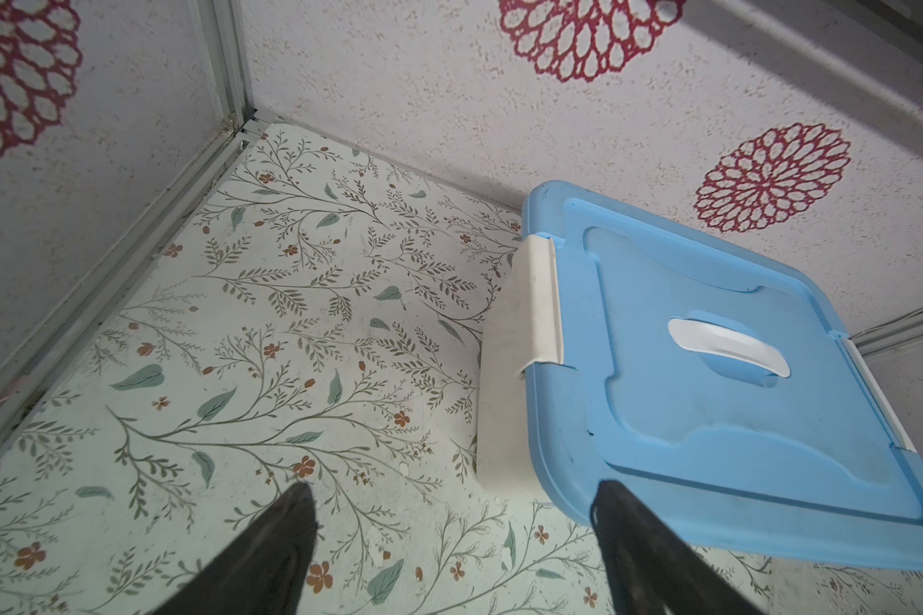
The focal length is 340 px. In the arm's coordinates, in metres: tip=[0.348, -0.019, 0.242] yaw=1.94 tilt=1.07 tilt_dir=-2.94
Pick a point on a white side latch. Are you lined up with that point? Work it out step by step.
White side latch: at (539, 303)
Going straight down, the gripper lands at: (371, 532)
Offset right in the picture ≈ 0.074 m
Offset up in the picture ≈ 0.112 m
Picture right, in the arm's axes = (cos(yaw), sin(yaw)) = (cos(1.94), sin(1.94)) = (-0.361, 0.933)
Picture up, in the arm's axes = (-sin(yaw), cos(yaw)) = (-0.933, -0.361)
Move = offset right * picture right + offset up * picture up = 0.074 * (-0.361, 0.933) + 0.112 * (-0.933, -0.361) = (-0.131, 0.029) m
Target = tip + move = (0.348, -0.019) + (-0.131, 0.029) = (0.217, 0.010) m
Length of the move = sqrt((-0.131)^2 + 0.029^2) = 0.134 m
Lined up (within 0.02 m)? 0.134 >= 0.02, so no
